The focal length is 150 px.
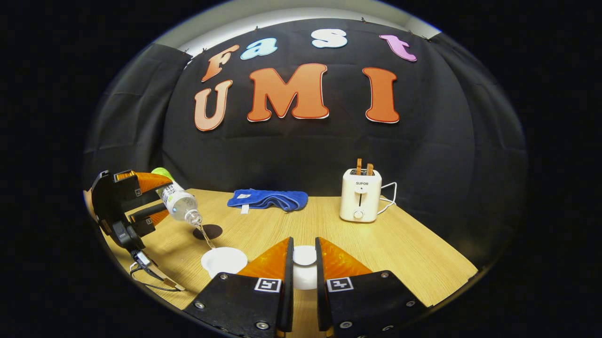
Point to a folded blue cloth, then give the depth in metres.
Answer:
(268, 199), 0.585 metres

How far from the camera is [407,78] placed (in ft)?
1.323

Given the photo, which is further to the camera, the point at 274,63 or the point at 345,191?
the point at 274,63

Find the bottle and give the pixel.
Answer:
(181, 207)

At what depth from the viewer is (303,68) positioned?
522 mm

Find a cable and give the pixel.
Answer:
(155, 287)

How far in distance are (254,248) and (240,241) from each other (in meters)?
0.053

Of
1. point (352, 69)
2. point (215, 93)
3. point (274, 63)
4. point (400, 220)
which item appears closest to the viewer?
point (400, 220)

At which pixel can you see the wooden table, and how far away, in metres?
[404,254], 0.220 metres

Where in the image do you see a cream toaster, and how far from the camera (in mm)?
[360, 195], 394 mm

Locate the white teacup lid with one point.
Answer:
(304, 262)

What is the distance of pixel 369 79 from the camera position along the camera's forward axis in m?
0.466

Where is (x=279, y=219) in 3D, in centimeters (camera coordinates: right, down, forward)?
(-7.7, 17.9, 47.7)

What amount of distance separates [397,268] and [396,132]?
542mm

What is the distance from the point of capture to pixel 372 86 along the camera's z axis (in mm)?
471

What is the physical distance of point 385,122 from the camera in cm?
50.3

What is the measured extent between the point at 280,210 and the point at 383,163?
47.0cm

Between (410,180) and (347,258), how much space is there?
60.3 cm

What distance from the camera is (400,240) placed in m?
0.277

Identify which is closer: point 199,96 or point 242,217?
point 242,217

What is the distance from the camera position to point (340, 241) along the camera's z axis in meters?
0.328

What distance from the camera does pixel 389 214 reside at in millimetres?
432

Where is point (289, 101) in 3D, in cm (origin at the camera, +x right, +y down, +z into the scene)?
(-5.3, -35.1, 58.0)
